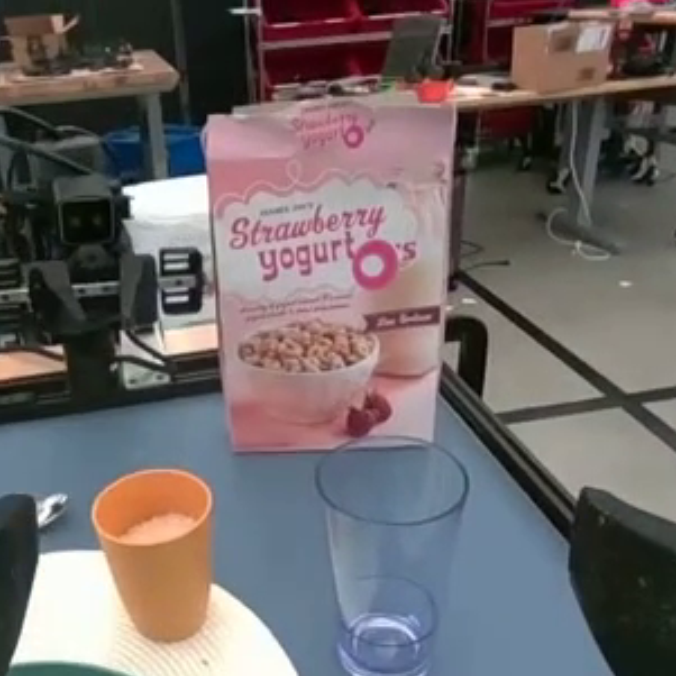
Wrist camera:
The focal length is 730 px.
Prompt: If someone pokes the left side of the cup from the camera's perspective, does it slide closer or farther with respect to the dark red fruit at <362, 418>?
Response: closer

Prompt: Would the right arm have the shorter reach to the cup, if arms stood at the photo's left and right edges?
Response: no

